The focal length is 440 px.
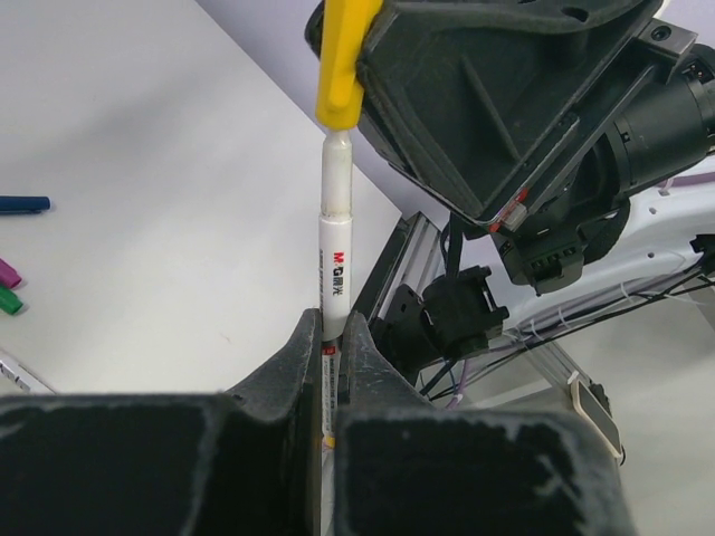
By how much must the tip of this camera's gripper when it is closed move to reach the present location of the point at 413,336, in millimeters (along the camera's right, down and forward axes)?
(64, 55, 344)

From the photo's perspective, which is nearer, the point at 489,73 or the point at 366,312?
the point at 489,73

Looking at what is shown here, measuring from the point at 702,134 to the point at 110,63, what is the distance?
531mm

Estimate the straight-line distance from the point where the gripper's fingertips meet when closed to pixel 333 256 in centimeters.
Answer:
3.6

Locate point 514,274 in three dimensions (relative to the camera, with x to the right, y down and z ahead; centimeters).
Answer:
(10.8, 0.2, 29.9)

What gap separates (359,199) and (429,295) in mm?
249

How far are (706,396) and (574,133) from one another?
1.02 metres

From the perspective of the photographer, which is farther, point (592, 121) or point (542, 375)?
point (542, 375)

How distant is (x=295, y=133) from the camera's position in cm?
63.8

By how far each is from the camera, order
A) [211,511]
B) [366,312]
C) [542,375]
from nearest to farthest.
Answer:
[211,511], [366,312], [542,375]

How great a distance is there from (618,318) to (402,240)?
489 mm

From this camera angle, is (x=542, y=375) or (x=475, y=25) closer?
(x=475, y=25)

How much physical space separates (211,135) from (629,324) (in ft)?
2.70

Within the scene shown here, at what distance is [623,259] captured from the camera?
40.4 centimetres

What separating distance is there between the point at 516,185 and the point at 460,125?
0.117 feet

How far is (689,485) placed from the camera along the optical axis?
1018 mm

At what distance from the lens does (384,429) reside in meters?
0.03

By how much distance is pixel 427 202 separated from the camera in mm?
747

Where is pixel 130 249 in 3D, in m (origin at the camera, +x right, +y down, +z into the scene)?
(-0.199, -0.019, 0.383)

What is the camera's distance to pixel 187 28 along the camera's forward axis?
589 mm

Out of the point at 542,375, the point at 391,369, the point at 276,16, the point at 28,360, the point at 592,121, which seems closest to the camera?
the point at 391,369

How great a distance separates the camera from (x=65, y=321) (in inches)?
12.67

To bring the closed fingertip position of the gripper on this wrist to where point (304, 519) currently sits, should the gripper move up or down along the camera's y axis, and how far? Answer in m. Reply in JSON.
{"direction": "down", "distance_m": 0.024}

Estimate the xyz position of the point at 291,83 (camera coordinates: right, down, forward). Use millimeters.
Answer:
(-103, -297, 688)

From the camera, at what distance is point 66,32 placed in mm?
451

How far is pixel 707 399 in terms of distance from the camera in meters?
0.89

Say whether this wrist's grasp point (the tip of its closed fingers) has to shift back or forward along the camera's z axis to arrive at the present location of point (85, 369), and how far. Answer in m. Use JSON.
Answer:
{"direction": "forward", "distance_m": 0.166}
